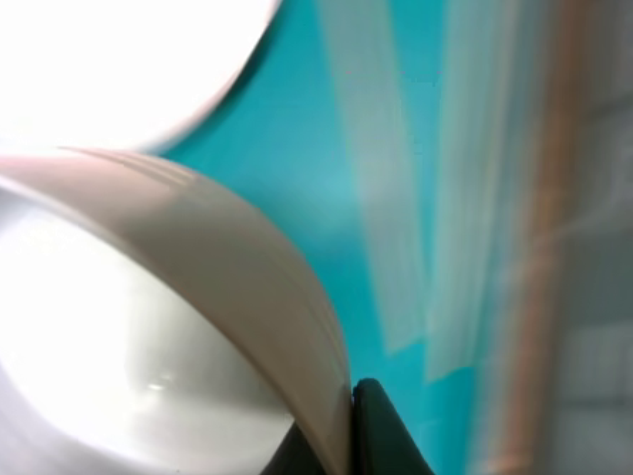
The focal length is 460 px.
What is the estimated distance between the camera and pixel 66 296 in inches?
4.55

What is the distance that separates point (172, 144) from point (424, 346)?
149 millimetres

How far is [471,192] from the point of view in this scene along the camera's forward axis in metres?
0.208

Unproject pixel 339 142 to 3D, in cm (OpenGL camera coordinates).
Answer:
(1.1, 4.3, -21.2)

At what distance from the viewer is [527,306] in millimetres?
207

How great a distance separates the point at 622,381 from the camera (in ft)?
0.671

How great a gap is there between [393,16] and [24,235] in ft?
0.575

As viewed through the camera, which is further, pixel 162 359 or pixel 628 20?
pixel 628 20

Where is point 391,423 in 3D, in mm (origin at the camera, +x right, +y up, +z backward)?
(12, -29, -72)

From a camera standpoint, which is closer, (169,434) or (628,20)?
(169,434)

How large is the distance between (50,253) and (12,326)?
0.071 feet

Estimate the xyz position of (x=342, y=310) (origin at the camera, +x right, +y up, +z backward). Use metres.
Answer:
(0.012, -0.034, -0.214)

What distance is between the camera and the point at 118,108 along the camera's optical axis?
212mm

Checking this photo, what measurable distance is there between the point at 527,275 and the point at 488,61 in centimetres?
10.0

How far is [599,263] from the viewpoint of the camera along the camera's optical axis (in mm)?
205

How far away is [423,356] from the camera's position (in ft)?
0.692

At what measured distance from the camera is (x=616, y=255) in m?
0.204

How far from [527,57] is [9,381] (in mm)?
227

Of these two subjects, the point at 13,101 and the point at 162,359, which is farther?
the point at 13,101

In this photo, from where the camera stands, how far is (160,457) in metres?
0.121

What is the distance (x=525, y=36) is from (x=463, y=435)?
0.614ft
